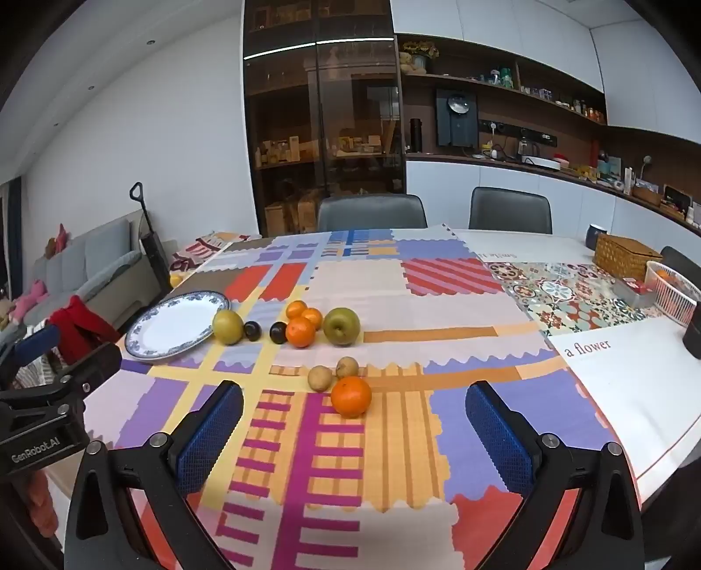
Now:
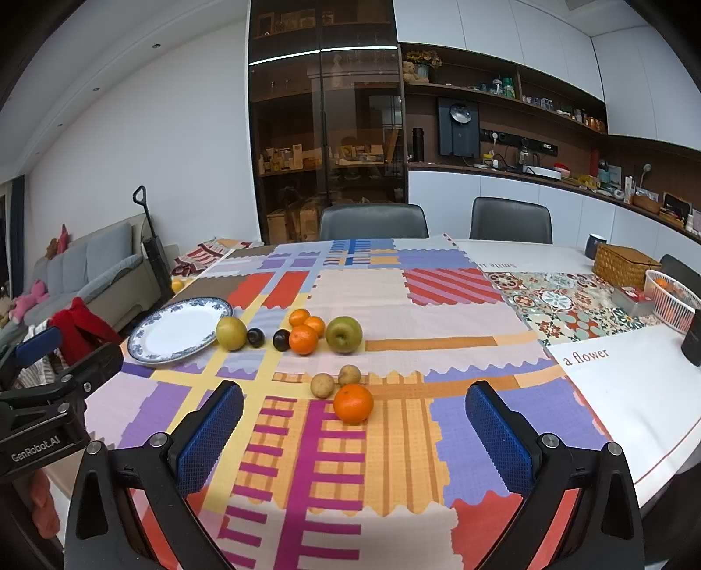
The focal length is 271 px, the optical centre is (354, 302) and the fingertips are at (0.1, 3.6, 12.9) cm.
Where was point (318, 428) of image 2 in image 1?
[316, 421]
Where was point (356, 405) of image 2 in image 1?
[355, 398]
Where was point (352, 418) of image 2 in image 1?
[351, 412]
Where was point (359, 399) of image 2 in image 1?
[357, 391]
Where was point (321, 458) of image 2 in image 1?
[319, 453]
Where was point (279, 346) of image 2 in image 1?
[276, 338]
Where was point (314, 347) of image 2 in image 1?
[312, 340]
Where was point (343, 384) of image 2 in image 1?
[341, 376]
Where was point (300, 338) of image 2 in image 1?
[297, 330]
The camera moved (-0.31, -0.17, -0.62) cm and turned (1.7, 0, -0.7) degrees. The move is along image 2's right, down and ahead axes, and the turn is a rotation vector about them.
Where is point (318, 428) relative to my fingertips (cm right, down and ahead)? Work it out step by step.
Same point in image 1: (316, 421)
Lens distortion: small
Without the rotation = (316, 421) rotated by (-1.7, 0, 0.7) degrees = (314, 430)
Disparity in x = 314 - 318 = -4 px, too small to triangulate
Depth by eye: about 25.4 cm
Right of the camera: about -3.7 cm
Down from the camera: about 12.8 cm
From the fingertips = (right, down, depth) - fingertips = (-3.7, 12.8, 25.4) - (0.1, 3.6, 12.9) = (-3.8, 9.2, 12.5) cm
Between the fingers? no
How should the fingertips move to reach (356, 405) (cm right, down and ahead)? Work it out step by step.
Same point in image 1: (355, 398)
Lens distortion: small
Without the rotation = (355, 398) rotated by (-1.7, 0, 0.7) degrees = (354, 407)
Disparity in x = 354 - 356 = -2 px, too small to triangulate
Depth by eye: about 24.6 cm
Right of the camera: about 0.2 cm
Down from the camera: about 9.9 cm
From the fingertips = (right, down, depth) - fingertips = (0.2, 9.9, 24.6) - (0.1, 3.6, 12.9) = (0.1, 6.3, 11.7) cm
Between the fingers? no
